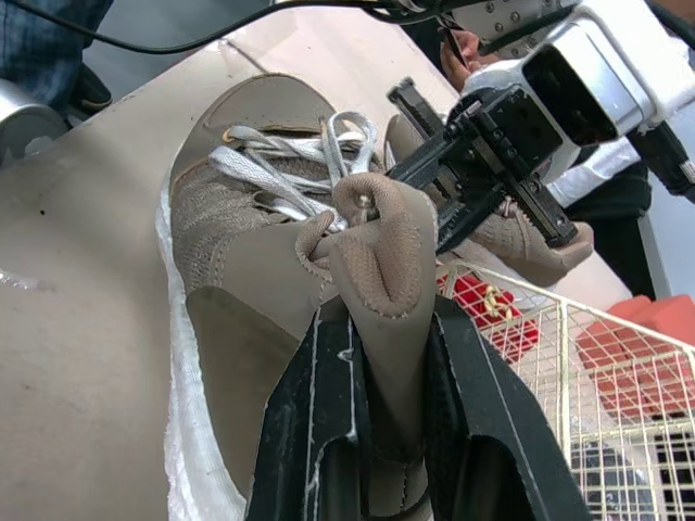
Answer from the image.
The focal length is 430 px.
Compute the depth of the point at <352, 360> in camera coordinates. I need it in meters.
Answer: 0.065 m
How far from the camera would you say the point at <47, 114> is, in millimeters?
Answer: 332 mm
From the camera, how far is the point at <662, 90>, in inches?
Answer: 5.1 in
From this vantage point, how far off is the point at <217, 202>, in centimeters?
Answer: 15.5 cm
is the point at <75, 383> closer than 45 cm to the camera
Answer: Yes
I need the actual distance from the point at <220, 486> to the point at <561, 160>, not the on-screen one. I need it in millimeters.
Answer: 171 mm
